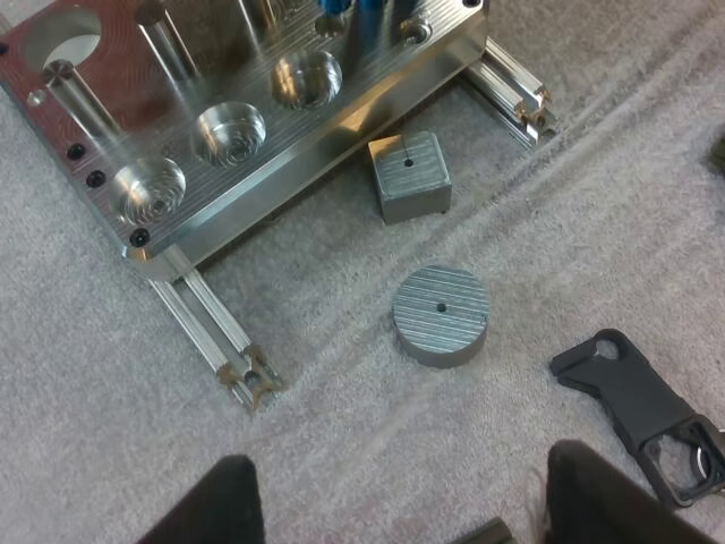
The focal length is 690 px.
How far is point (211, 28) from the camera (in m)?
0.401
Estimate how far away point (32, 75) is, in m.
0.403
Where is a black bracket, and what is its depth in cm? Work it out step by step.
Location: (646, 410)
Edge pixels: (620, 439), (673, 393)
Size in pixels = sqrt((673 - 620)^2 + (439 - 393)^2) = 70 px
True size ≈ 3.5 cm
Distance from the camera = focal length * true size / size in pixels = 690 * 3.5 / 70 = 34.5 cm
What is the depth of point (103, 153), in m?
0.377
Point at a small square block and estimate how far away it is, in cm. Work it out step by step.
Location: (411, 172)
Edge pixels: (404, 136), (420, 215)
Size in pixels = sqrt((420 - 404)^2 + (215 - 136)^2) = 81 px
True size ≈ 4.6 cm
Distance from the camera = focal length * true size / size in pixels = 690 * 4.6 / 81 = 39.2 cm
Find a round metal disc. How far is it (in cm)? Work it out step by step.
Location: (442, 303)
Edge pixels: (430, 365), (449, 269)
Size in pixels = sqrt((449 - 430)^2 + (365 - 269)^2) = 98 px
True size ≈ 5.1 cm
Distance from the camera = focal length * true size / size in pixels = 690 * 5.1 / 98 = 35.9 cm
